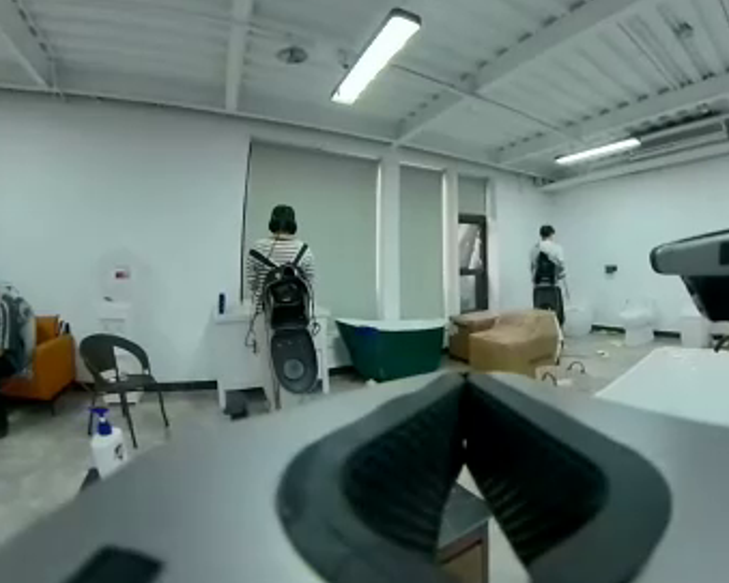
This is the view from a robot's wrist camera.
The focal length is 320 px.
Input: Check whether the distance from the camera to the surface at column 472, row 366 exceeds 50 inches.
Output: yes
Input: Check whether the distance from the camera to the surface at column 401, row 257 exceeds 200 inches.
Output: no
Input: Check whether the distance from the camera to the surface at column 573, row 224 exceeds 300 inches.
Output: no
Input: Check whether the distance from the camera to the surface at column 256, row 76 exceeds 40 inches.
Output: yes
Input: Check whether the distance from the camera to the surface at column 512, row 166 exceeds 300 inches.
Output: no
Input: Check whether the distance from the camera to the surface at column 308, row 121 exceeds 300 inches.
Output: no
